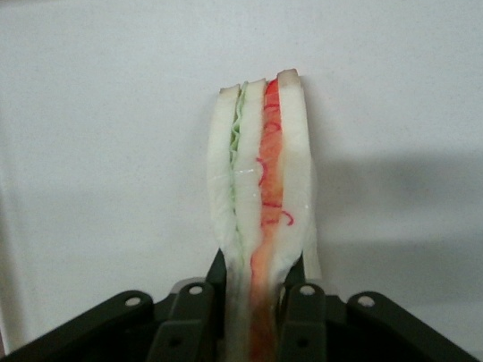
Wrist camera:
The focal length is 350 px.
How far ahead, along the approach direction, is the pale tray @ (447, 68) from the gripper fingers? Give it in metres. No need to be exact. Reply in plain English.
Moving straight along its axis, the tool tip reaches the level of the pale tray @ (447, 68) after 0.04 m.
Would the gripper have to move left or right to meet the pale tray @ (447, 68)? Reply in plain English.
To center on the pale tray @ (447, 68), the arm must translate right.
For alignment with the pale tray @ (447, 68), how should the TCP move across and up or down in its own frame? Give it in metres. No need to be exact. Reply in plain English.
Aligning the claw with the pale tray @ (447, 68) in the tool frame takes 0.10 m to the right and 0.09 m up.
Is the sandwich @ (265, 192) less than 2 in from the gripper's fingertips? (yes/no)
yes
